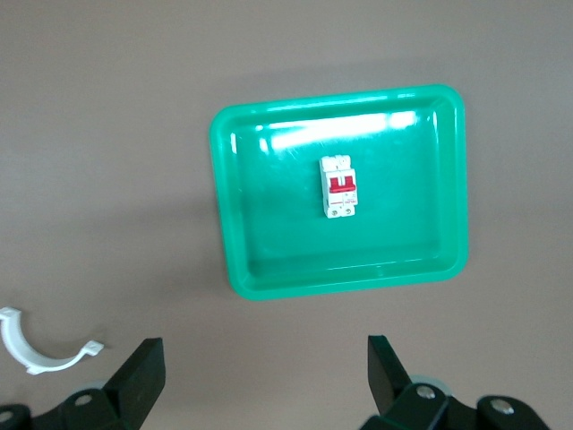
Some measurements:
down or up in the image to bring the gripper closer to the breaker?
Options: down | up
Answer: up
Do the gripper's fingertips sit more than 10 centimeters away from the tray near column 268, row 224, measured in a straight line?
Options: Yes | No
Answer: Yes
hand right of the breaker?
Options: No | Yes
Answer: No
